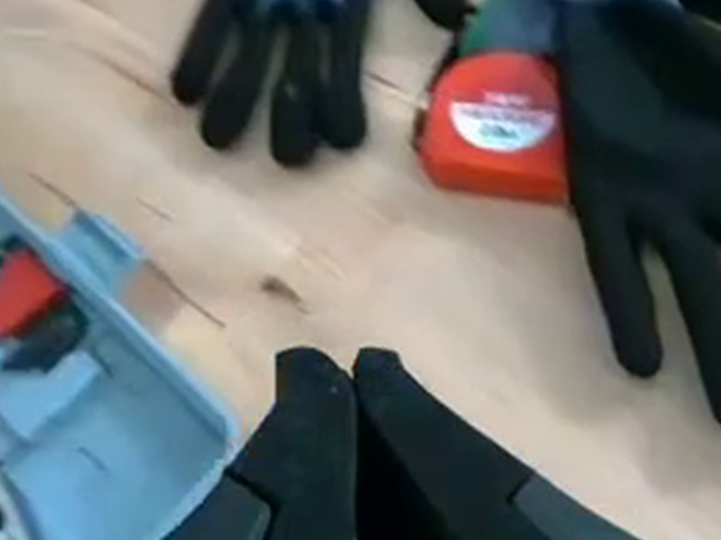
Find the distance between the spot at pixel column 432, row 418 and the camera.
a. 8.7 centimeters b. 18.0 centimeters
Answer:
a
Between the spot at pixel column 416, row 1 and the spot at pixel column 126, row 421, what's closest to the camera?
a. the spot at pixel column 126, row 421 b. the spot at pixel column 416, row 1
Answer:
a
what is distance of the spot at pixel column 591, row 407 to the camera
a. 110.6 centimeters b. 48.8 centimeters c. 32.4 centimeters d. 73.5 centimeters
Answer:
c
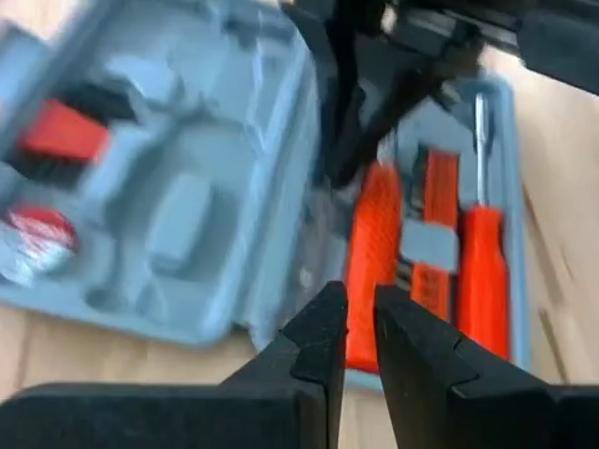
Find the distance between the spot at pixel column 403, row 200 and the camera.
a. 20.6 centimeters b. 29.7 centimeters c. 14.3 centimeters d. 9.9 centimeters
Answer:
a
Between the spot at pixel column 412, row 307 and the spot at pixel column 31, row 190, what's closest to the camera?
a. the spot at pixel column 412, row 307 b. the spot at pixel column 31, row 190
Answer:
a
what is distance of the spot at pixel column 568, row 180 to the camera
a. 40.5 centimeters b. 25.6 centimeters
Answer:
b
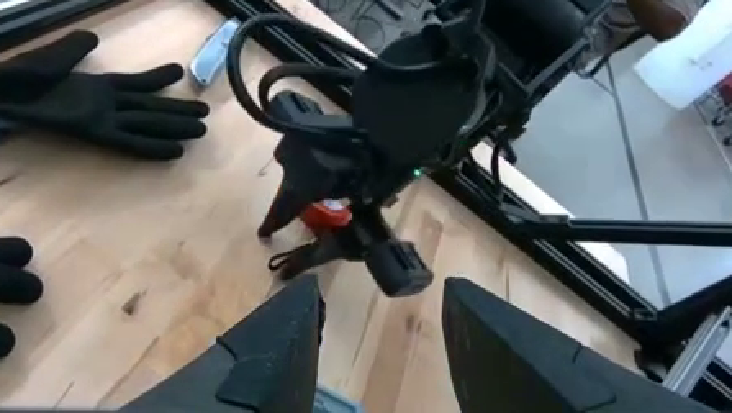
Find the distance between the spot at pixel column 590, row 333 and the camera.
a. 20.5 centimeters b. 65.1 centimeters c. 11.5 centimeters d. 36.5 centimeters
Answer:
b
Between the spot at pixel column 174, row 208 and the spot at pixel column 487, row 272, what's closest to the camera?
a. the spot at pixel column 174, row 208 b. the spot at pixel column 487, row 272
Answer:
a
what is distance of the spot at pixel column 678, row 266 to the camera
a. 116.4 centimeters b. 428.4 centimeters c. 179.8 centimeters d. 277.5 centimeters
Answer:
d
